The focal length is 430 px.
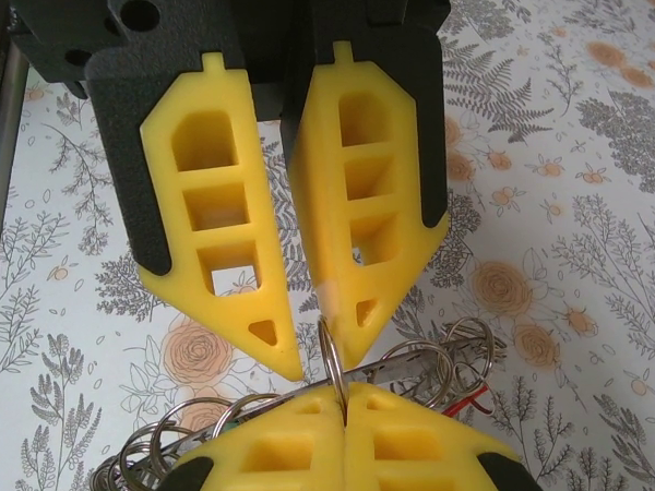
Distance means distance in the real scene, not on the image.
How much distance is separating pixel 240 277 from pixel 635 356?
255 mm

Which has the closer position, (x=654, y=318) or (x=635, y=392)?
(x=635, y=392)

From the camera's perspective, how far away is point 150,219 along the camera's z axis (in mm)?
76

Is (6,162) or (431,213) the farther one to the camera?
(6,162)

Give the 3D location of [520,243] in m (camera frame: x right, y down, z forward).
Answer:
(0.138, -0.001, 0.301)

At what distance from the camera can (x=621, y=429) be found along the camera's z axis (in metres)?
0.239

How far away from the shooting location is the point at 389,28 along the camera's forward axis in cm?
8.2

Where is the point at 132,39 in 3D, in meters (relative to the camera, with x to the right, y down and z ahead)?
(-0.033, -0.035, 0.073)

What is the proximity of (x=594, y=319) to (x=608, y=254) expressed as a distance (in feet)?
0.189

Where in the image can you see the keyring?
(330, 359)

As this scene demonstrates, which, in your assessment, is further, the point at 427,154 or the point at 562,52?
the point at 562,52

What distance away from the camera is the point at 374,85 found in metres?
0.083

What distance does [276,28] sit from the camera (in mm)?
96

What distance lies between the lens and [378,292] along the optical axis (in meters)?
0.090

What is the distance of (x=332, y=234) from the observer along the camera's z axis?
86mm

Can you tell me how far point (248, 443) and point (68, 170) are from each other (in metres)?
0.303

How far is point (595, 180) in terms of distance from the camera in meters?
0.339

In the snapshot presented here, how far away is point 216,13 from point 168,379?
208mm
